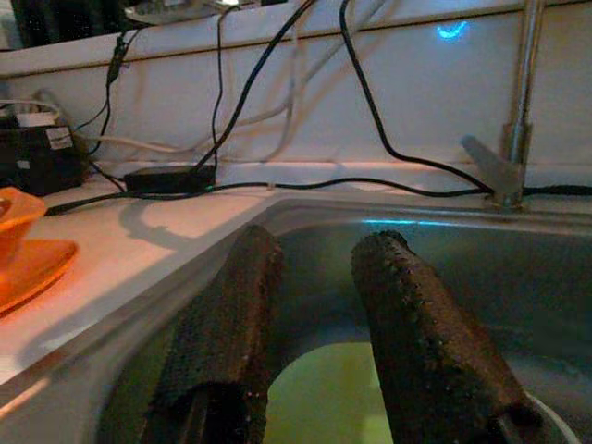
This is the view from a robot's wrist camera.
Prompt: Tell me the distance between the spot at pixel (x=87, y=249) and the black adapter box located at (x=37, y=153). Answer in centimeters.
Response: Looks like 32.0cm.

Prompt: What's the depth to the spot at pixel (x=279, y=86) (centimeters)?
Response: Close to 47.7cm.

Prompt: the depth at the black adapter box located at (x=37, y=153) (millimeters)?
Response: Somewhere near 586mm.

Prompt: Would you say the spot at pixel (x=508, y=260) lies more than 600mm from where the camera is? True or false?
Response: false

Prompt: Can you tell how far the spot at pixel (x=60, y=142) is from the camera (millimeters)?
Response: Depth: 614mm.

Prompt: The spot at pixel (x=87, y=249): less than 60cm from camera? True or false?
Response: true

